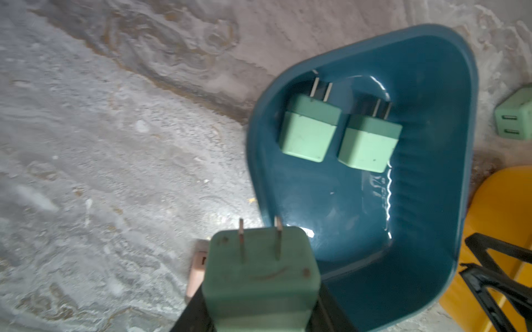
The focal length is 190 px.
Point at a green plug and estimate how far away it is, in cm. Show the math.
Pixel: (311, 116)
Endpoints: (287, 110), (335, 127)
Size in the image = sqrt((335 - 287)^2 + (127 - 110)^2) = 51 px
Real size ≈ 4.2 cm
Distance = focal length * real size / size in the image = 190 * 4.2 / 51 = 15.6 cm
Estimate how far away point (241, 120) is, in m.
0.171
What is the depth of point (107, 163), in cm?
16.5
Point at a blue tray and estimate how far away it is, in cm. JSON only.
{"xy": [381, 224], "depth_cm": 22.4}
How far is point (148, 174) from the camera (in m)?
0.173
